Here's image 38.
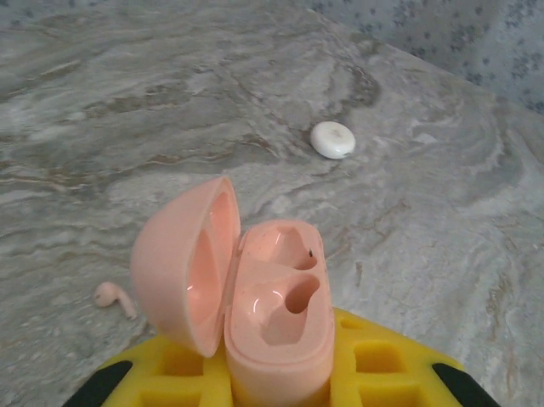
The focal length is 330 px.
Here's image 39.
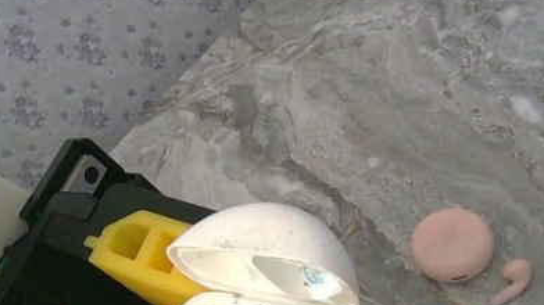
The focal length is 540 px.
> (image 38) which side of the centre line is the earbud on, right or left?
Left.
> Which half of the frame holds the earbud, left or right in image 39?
Right.
